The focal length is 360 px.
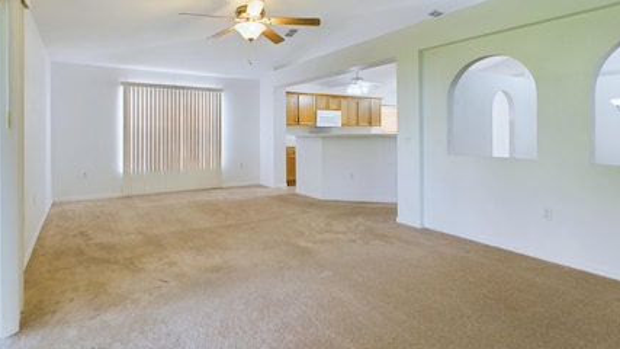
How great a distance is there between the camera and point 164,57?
571cm

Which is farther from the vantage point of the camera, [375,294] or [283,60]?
[283,60]

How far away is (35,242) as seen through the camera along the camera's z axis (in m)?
3.65

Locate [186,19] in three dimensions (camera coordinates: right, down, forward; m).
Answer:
(-1.46, -1.82, 3.95)

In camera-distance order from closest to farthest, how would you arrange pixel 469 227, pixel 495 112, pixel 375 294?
pixel 375 294 → pixel 469 227 → pixel 495 112

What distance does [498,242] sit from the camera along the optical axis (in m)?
3.96

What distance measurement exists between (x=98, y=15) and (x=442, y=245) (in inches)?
174

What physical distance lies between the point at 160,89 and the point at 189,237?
3828mm

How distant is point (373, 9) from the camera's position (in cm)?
415

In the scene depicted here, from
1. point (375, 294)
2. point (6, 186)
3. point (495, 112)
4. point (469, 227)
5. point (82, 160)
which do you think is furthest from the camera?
point (495, 112)

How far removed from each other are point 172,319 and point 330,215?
317 cm

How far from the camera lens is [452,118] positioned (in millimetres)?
4343

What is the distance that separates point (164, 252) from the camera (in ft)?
11.5

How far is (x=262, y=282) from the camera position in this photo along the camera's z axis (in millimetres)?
2856

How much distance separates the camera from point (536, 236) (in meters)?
3.67

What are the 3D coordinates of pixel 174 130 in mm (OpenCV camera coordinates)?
(-2715, -898, 6863)

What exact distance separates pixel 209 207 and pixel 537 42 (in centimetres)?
469

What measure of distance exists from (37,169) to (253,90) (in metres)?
4.82

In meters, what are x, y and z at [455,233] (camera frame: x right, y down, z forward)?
(1.66, 0.66, 4.36)

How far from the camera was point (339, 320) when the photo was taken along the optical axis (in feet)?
7.64

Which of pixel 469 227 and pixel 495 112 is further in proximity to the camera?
pixel 495 112

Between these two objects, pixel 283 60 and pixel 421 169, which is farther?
pixel 283 60

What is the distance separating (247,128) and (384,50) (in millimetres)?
3980
